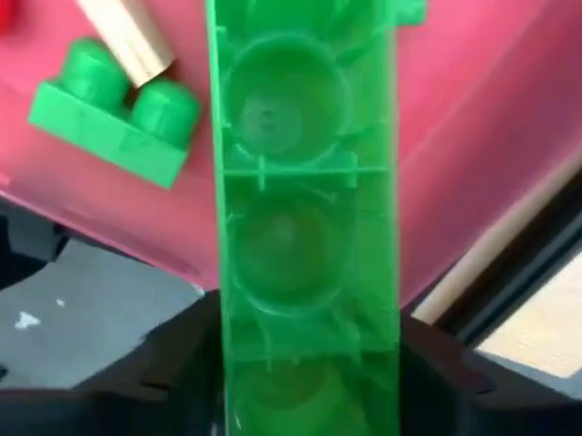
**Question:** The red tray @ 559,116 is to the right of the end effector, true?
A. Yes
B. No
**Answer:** A.

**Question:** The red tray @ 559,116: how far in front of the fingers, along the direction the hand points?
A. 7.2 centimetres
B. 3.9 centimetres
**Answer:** A.

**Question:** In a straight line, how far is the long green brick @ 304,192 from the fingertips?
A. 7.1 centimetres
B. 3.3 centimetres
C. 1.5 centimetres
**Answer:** B.

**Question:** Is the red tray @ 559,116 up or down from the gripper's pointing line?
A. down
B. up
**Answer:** B.

